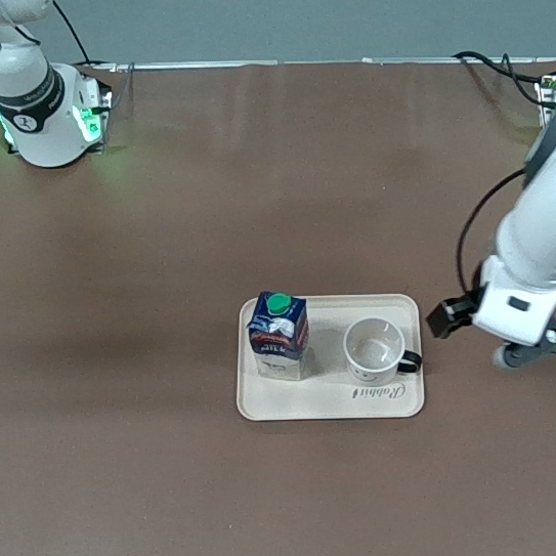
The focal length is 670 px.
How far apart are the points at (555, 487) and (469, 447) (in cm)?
14.4
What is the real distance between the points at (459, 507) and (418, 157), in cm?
65.6
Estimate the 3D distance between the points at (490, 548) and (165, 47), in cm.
214.3
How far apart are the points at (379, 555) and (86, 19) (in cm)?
231.4
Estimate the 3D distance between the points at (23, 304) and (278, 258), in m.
0.46
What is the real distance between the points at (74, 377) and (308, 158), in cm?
58.4
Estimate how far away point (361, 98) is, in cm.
131.4
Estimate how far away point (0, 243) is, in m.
1.23
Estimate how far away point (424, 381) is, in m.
1.11
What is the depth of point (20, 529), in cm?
105.0
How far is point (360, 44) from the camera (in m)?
2.39
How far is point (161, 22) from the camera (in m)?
2.47
